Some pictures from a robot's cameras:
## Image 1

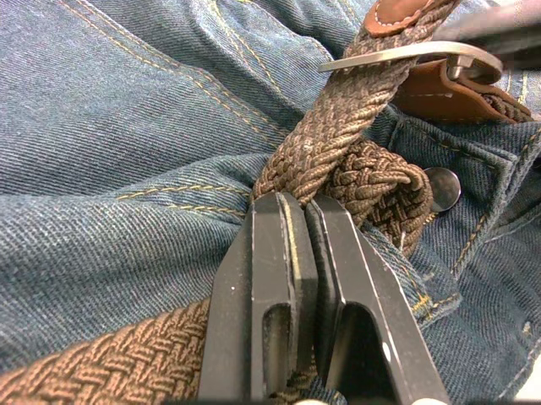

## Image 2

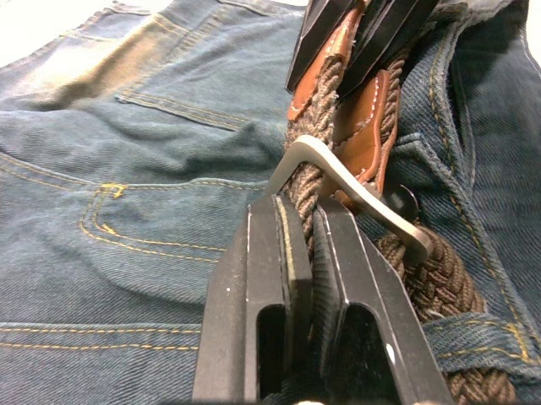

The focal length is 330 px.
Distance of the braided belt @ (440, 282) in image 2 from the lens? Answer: 84 mm
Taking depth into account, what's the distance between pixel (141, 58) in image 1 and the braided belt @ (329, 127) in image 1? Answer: 89 mm
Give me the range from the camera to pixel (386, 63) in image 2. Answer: 102 mm
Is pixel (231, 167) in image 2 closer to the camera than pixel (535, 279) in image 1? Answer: nope
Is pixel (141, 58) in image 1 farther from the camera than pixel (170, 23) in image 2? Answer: nope
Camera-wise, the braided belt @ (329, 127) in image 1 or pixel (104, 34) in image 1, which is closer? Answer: the braided belt @ (329, 127) in image 1
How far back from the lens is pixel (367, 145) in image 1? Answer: 95 mm
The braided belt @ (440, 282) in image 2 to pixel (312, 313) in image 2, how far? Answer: 38 mm
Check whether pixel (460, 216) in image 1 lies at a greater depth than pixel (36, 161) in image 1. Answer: yep
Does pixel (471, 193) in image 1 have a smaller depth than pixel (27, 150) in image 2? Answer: yep
